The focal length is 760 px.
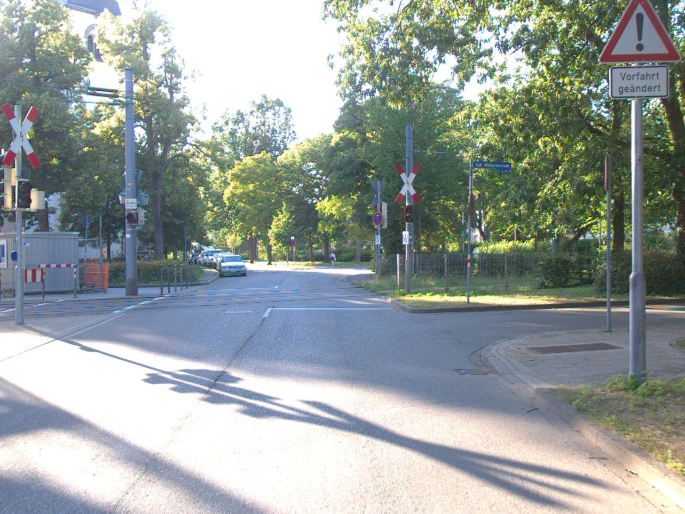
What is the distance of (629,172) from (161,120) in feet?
102

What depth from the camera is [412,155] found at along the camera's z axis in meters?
37.9

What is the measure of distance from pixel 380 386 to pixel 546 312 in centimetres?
1004

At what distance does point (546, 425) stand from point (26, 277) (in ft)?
68.1

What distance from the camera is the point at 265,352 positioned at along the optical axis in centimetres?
1212

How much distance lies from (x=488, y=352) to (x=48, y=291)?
2105 cm

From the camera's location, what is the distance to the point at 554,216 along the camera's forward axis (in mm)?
23904

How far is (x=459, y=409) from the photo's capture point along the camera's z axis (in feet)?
25.0

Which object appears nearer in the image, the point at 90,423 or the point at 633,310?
the point at 90,423

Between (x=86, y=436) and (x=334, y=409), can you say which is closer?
(x=86, y=436)

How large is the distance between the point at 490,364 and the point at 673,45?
4.77m

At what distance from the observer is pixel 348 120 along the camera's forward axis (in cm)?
4486

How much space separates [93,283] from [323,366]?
21.7 metres

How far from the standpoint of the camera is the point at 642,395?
7.48 meters

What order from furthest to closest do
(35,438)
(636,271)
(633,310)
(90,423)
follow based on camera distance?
(636,271), (633,310), (90,423), (35,438)

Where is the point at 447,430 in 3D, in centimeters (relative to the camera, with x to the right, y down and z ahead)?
(93, 146, 671)

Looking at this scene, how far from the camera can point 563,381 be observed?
9006 millimetres

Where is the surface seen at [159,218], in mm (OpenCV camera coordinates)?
(-11233, -2254, 46721)

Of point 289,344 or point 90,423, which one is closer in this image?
point 90,423

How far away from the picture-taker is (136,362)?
446 inches

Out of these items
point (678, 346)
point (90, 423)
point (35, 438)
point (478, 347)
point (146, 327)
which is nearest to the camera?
point (35, 438)

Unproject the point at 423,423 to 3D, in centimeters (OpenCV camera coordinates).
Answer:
(74, 145, 695)

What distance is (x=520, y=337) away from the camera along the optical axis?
12.8 metres
